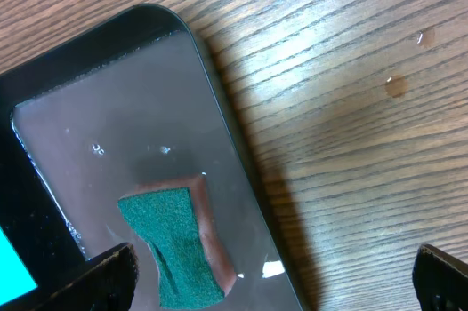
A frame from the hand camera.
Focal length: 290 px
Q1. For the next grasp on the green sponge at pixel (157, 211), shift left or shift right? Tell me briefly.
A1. I'm going with left.

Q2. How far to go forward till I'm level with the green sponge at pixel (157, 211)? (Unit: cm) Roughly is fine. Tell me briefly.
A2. 9 cm in the pointing direction.

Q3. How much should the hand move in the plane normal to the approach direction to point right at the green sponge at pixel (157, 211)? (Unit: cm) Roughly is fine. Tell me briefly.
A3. Shift 8 cm to the left and 4 cm down.

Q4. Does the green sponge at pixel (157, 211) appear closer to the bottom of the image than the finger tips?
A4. No.

